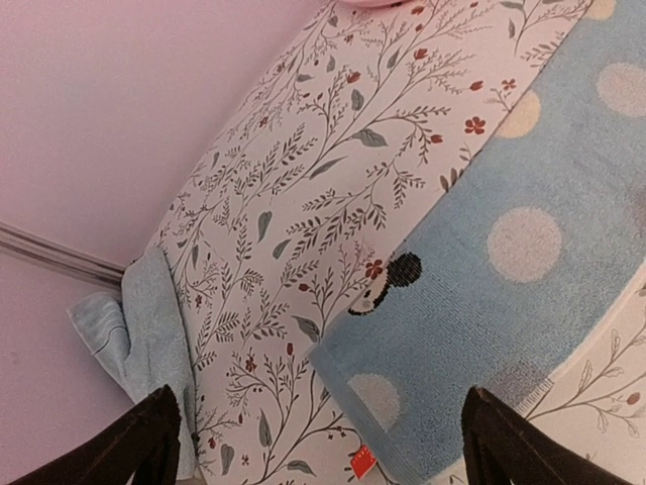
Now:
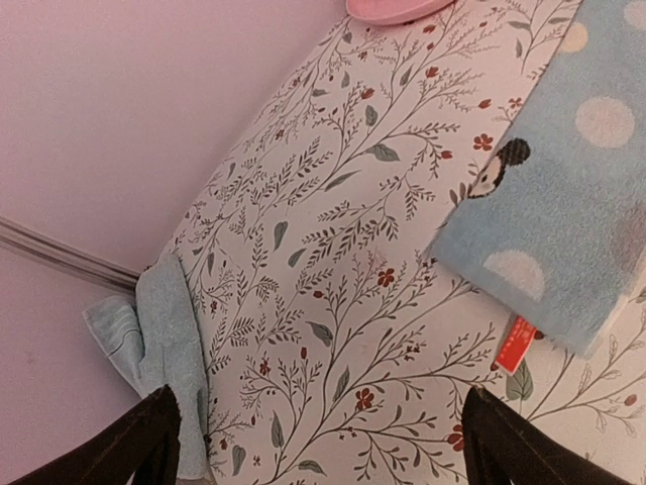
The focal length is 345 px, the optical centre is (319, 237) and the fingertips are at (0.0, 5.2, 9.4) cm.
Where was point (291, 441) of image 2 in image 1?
[279, 440]
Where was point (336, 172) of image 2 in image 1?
[321, 159]
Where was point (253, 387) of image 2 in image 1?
[240, 384]
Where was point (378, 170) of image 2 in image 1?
[364, 156]
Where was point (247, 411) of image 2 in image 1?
[234, 409]
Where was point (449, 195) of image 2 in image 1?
[440, 181]
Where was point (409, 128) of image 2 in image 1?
[397, 112]
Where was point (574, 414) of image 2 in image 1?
[574, 414]
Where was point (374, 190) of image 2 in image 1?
[361, 177]
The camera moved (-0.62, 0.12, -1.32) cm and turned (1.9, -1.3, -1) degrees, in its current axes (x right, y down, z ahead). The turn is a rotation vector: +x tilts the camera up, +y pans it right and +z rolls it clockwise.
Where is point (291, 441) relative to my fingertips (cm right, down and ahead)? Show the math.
In image 1: (279, 440)
Lens distortion: large, but it has little effect on this depth
With the camera's turn undone = (279, 440) rotated by (-1.9, 1.3, 1) degrees = (282, 454)
Shift in y = 454 - 441 = 13 px
Pixels from centre = 454 - 237 = 217 px
Depth = (focal length * move down - pixels from centre * move ahead) / shift = (345 * 0.12 - 217 * (-1.32)) / 13 = (41.4 - (-286.44)) / 13 = 327.84 / 13 = 25.2 cm
Right of the camera: about -2.4 cm
Down from the camera: about 16.9 cm
From the fingertips = (right, down, depth) - fingertips = (-2.4, 16.9, 25.2) - (0.0, 5.2, 9.4) = (-2.4, 11.7, 15.8) cm
Is that point where the fingertips would close? no
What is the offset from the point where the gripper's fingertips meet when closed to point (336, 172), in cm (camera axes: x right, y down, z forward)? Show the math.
In image 1: (321, 159)
Lens distortion: small
With the camera's turn undone = (321, 159) rotated by (-1.9, 1.3, 1) degrees = (330, 171)
Shift in x = 330 - 336 = -6 px, too small to triangulate
Depth by eye: about 32.6 cm
Right of the camera: about 1.6 cm
Down from the camera: about -6.3 cm
From the fingertips = (right, down, depth) - fingertips = (1.6, -6.3, 32.6) - (0.0, 5.2, 9.4) = (1.6, -11.5, 23.2) cm
Is that point where the fingertips would close? no
